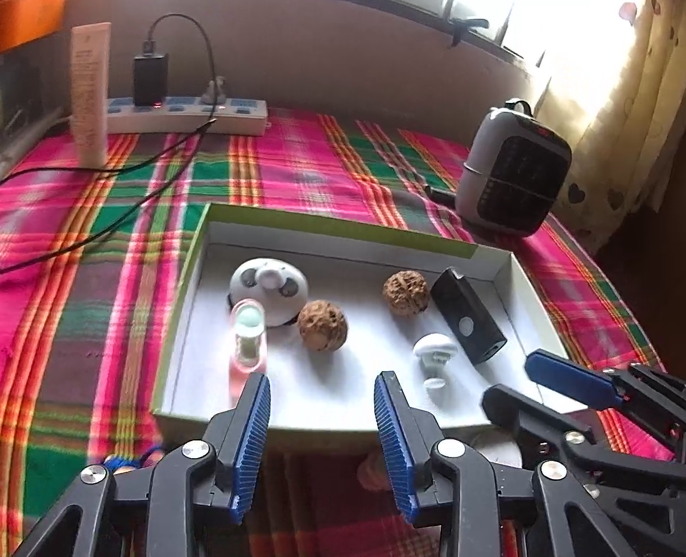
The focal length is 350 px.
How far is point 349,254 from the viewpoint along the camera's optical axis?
25.5 centimetres

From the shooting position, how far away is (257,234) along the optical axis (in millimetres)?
235

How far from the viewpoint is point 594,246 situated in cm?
80.2

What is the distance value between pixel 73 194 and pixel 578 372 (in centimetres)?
38.7

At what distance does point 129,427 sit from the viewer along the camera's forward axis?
0.440ft

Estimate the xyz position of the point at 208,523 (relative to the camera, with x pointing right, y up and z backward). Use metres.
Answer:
(-0.030, -0.055, -0.061)

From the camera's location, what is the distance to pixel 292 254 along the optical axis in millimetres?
248

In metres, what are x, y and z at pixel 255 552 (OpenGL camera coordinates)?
(-0.036, -0.116, -0.112)

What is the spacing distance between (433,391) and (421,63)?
22.43 inches

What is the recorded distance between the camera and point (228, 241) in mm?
235

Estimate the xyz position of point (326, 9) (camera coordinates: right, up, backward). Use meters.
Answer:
(-0.019, 0.426, -0.436)

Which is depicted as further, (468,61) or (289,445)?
(468,61)

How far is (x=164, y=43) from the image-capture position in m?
0.393

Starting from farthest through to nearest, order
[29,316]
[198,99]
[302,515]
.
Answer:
[198,99], [29,316], [302,515]

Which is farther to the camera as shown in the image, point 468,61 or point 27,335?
point 468,61

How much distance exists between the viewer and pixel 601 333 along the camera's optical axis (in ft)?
0.975

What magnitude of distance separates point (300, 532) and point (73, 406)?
127 millimetres

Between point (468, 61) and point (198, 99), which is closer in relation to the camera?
point (198, 99)

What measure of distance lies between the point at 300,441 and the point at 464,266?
19.9 centimetres

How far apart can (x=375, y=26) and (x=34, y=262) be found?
0.571 m

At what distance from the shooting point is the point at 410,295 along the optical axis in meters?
0.217

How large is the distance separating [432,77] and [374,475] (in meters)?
0.637

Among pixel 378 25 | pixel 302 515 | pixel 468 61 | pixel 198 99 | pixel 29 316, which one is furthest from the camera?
pixel 468 61
